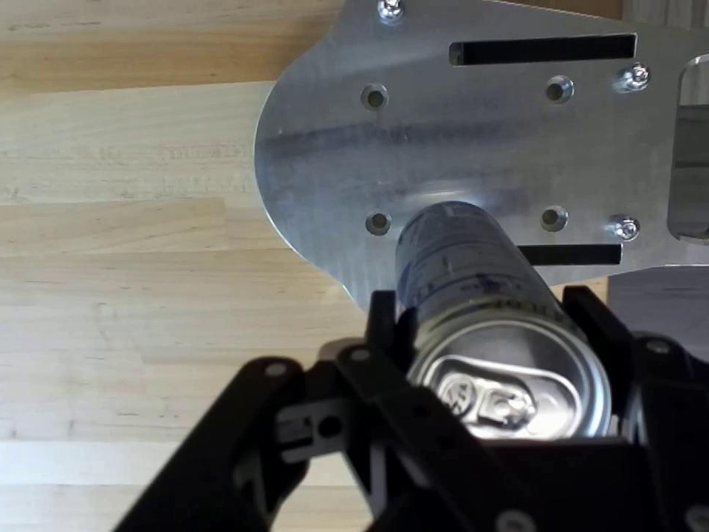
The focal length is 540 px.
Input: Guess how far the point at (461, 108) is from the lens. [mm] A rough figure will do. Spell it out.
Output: Two hundred ninety-three millimetres
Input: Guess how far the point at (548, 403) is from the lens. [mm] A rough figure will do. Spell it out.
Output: One hundred thirty-two millimetres
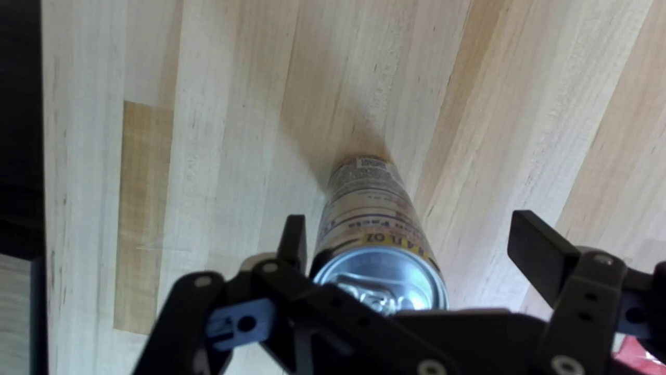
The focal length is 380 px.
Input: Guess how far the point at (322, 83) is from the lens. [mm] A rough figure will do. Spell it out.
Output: Two hundred forty-four millimetres
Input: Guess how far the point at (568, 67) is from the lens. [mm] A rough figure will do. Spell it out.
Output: Two hundred thirty-five millimetres
